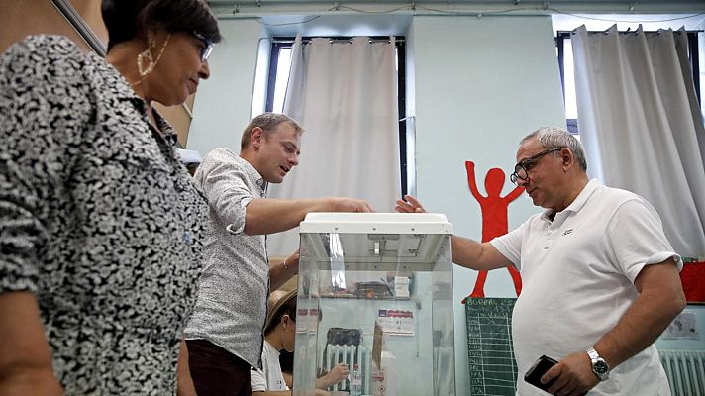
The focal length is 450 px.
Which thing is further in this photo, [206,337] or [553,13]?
[553,13]

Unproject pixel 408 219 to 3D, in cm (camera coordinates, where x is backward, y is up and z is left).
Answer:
(-100, -5, -12)

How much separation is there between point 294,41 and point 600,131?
209cm

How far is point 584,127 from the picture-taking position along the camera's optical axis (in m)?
2.82

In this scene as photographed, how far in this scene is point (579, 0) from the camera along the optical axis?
9.87ft

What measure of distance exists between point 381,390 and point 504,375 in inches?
50.6

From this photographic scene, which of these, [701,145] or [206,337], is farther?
[701,145]

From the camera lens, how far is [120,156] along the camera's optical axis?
1.74 feet

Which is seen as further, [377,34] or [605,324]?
[377,34]

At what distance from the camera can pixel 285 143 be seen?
136 centimetres

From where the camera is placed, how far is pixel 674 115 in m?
2.82

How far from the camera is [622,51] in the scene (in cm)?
295

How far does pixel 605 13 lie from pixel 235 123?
2575 millimetres

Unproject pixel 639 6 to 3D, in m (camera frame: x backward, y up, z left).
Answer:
(-3.03, 1.29, -1.93)

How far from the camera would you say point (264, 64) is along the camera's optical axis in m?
3.11

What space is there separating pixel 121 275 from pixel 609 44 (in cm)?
334

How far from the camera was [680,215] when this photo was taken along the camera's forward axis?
2.58 m

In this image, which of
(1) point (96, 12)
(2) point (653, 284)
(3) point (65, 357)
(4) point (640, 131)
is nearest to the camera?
(3) point (65, 357)

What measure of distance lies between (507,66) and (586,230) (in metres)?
1.96

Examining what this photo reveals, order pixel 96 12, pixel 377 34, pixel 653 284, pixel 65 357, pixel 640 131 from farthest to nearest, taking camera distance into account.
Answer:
pixel 377 34
pixel 640 131
pixel 96 12
pixel 653 284
pixel 65 357

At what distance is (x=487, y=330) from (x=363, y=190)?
3.42ft

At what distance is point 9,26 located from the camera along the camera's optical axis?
1.32 metres

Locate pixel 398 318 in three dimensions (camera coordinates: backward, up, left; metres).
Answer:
(-1.09, -0.29, -0.11)
